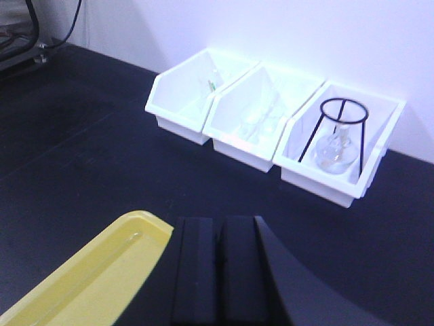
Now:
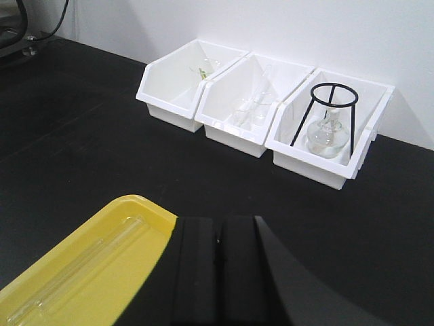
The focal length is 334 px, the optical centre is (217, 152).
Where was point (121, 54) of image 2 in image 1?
[130, 62]
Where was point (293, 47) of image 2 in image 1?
[302, 60]
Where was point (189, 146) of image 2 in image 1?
[197, 159]
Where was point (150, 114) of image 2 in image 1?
[159, 126]
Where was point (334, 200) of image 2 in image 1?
[342, 219]
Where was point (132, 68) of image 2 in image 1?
[143, 76]
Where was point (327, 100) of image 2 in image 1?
[336, 117]
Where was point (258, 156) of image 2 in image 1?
[266, 171]
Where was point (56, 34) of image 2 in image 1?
[68, 41]
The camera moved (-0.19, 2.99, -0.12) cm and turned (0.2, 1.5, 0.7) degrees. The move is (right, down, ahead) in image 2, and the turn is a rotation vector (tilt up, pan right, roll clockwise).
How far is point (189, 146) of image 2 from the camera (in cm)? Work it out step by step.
Same point in image 1: (197, 159)
Lens distortion: small
With the camera's turn undone = (197, 159) rotated by (-0.2, -1.5, -0.7) degrees = (188, 160)
Disparity in y = 160 − 146 = 14 px
Pixels from centre = 160 − 152 = 8 px
Depth = (focal length × move down − pixels from centre × move ahead) ÷ disparity = (334 × 2.99 − 8 × (-0.12)) ÷ 14 = (998.66 − (-0.96)) ÷ 14 = 999.62 ÷ 14 = 71.4 cm
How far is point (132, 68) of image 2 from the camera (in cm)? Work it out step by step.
Same point in image 1: (143, 76)
Lens distortion: small
With the camera's turn undone = (143, 76) rotated by (-0.2, -1.5, -0.7) degrees = (133, 78)
Disparity in y = 78 − 68 = 10 px
Pixels from centre = 78 − 152 = -74 px
Depth = (focal length × move down − pixels from centre × move ahead) ÷ disparity = (334 × 2.99 − (-74) × (-0.12)) ÷ 10 = (998.66 − 8.88) ÷ 10 = 989.78 ÷ 10 = 99.0 cm
